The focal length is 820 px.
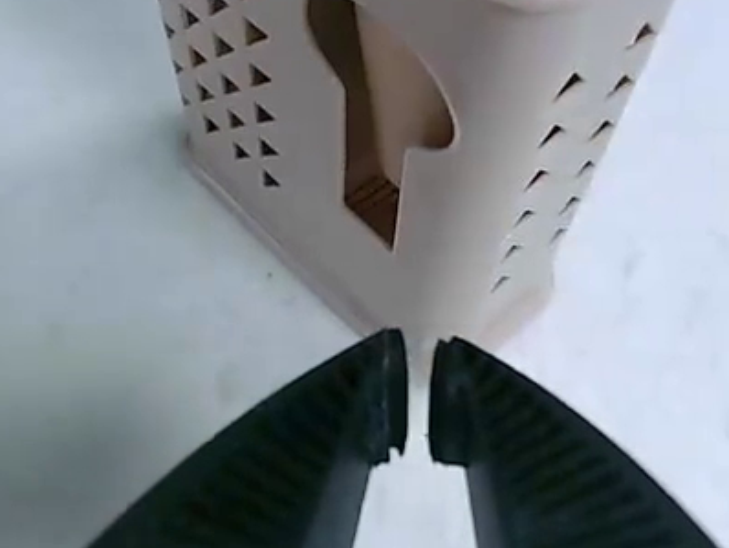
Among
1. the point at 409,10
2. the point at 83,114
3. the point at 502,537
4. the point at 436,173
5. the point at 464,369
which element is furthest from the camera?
the point at 83,114

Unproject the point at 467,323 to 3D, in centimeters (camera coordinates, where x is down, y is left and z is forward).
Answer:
(1.5, -3.0, 24.2)

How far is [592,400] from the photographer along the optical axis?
10.52 inches

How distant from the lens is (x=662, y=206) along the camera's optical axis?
1.018 feet

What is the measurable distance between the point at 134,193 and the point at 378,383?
20.8 cm

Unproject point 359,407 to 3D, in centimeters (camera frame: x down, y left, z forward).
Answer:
(1.9, 0.1, 11.8)

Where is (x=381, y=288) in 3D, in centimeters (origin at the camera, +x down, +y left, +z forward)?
(0.4, -0.5, 24.8)

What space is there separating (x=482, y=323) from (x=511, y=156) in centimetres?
9.0

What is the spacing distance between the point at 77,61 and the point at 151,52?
1.10 inches

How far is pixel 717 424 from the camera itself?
0.26 meters

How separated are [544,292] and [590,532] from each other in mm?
196

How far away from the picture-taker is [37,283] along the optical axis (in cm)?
28.9

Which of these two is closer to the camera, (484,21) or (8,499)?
(484,21)

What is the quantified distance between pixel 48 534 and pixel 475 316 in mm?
133

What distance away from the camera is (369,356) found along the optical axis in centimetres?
13.0

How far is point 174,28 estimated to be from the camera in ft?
0.83

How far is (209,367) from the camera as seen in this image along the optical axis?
27.3 centimetres

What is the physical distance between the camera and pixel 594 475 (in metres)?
0.10

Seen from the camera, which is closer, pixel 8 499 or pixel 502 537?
pixel 502 537

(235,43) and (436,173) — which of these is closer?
(436,173)

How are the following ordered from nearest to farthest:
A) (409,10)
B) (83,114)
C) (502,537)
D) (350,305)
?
(502,537)
(409,10)
(350,305)
(83,114)

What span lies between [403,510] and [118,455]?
8.6 cm

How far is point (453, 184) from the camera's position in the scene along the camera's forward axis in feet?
0.61
